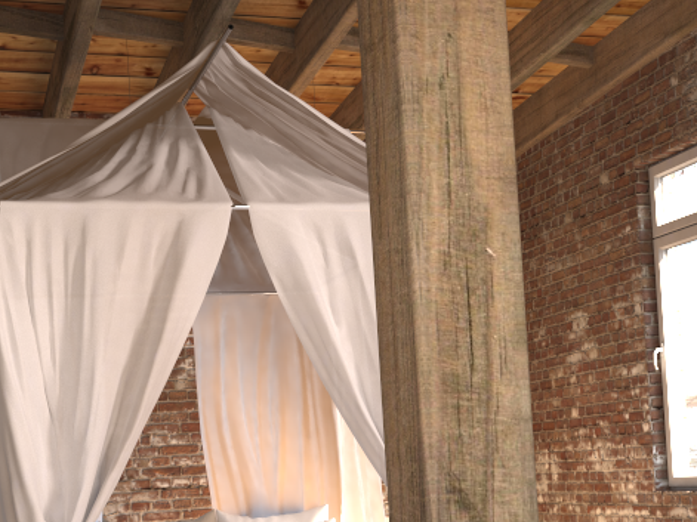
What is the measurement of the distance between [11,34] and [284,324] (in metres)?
2.00

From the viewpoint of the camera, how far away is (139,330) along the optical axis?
15.1 ft

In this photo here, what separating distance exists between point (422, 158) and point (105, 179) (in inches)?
79.1

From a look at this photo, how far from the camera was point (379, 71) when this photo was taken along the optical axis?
328 centimetres

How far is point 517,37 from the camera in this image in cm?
724

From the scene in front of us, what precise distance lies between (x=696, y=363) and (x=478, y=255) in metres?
4.02

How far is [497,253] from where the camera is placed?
10.3 feet

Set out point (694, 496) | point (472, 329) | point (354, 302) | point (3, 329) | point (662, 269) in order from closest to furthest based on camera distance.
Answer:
1. point (472, 329)
2. point (3, 329)
3. point (354, 302)
4. point (694, 496)
5. point (662, 269)

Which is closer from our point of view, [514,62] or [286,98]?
[286,98]

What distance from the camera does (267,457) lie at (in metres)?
6.87

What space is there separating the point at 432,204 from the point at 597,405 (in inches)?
190

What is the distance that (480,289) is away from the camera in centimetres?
311

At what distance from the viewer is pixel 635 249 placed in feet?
23.8

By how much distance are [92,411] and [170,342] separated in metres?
0.36

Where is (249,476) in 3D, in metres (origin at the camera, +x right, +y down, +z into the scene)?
(-0.52, 1.13, 6.80)

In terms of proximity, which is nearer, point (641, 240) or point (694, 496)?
point (694, 496)

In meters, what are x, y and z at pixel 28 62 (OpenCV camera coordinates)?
(-1.71, -1.04, 7.37)

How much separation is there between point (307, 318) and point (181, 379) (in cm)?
351

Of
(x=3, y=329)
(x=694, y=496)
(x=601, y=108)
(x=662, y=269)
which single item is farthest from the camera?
(x=601, y=108)

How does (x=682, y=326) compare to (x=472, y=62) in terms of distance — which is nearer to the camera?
(x=472, y=62)

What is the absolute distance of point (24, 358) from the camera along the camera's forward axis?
14.6 feet

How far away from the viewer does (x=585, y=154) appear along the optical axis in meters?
7.85

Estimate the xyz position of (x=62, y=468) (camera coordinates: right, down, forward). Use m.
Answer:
(-0.97, 0.71, 4.47)
